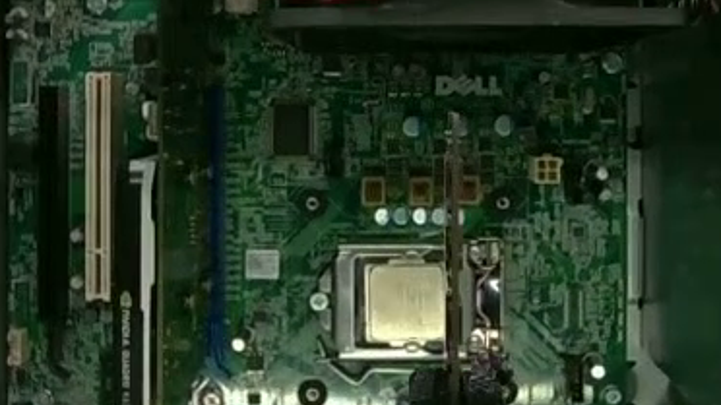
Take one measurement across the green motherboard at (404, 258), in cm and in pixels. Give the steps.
Real size ≈ 24.2 cm
Endpoints: (10, 256), (624, 260)
Size in the image = sqrt((624 - 10)^2 + (260 - 256)^2) = 614 px
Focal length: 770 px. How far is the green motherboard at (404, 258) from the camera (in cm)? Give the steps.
Depth = focal length * real size / size in the image = 770 * 24.2 / 614 = 30.3 cm
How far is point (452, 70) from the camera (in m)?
0.305
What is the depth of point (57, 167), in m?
0.294
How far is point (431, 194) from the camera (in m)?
0.298
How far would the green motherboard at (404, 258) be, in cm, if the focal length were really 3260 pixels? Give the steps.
Depth = focal length * real size / size in the image = 3260 * 24.2 / 614 = 128.5 cm
